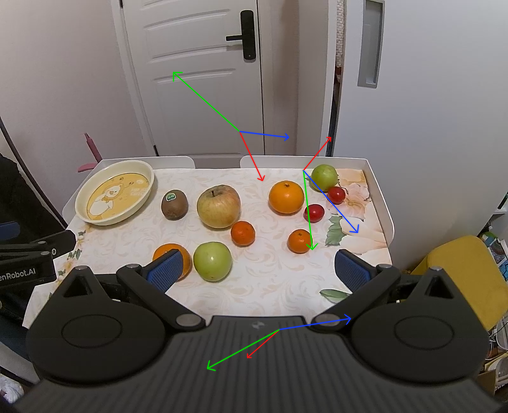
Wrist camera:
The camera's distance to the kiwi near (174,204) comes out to 40.5cm.
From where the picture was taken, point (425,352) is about 3.6cm away.
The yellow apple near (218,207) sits 36.4cm from the camera.
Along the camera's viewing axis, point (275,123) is 137.1cm out.
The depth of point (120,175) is 52.0cm.
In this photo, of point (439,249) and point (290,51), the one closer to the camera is point (439,249).
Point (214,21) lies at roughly 96.9cm from the camera.
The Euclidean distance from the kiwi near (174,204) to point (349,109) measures 41.4cm.
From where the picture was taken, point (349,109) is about 47.4cm away.
